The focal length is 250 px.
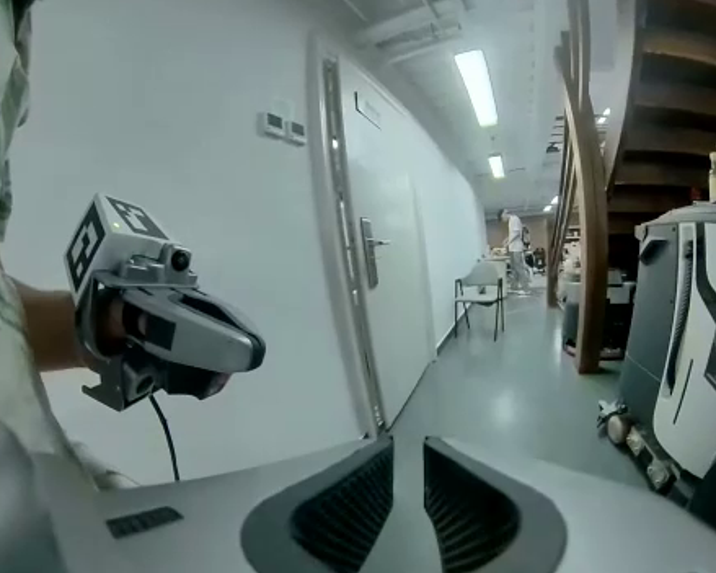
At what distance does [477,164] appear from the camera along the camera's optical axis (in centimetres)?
369.5

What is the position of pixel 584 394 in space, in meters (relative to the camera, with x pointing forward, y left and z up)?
(1.042, -1.409, -0.650)

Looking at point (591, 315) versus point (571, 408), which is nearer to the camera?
point (571, 408)

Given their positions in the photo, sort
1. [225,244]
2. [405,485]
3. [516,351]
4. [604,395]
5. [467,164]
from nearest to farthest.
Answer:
[225,244] < [405,485] < [604,395] < [516,351] < [467,164]

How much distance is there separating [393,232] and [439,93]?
6.918 feet

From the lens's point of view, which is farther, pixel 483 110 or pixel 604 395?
pixel 483 110

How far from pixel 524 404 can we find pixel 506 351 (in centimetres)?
81.5

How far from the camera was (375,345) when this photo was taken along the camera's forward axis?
1249 millimetres

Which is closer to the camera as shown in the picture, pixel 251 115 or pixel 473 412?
pixel 251 115

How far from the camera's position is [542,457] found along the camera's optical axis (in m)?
0.76

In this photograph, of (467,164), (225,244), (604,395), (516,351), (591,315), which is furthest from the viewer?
(467,164)

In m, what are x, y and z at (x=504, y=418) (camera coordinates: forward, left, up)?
(1.098, -0.812, -0.741)

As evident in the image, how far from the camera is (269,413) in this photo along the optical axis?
2.533 ft

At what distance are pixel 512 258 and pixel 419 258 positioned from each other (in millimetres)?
2396

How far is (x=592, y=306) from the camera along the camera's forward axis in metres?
1.19

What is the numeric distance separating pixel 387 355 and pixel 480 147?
3.74m

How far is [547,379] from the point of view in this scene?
1.33 metres

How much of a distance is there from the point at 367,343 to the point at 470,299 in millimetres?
1626

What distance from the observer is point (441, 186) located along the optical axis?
99.04 inches

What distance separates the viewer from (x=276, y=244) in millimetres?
887

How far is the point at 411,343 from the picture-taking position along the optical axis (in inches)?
64.38

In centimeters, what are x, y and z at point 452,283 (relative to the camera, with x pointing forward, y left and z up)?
(262.9, -105.1, 5.4)

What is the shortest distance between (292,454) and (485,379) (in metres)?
1.41
